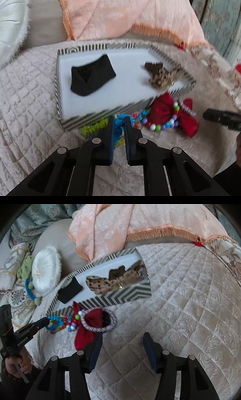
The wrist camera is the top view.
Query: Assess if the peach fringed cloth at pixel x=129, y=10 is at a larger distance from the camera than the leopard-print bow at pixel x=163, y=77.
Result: Yes
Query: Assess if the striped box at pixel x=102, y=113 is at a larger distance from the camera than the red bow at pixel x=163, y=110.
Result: No
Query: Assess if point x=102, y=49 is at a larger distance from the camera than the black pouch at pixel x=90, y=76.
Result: Yes
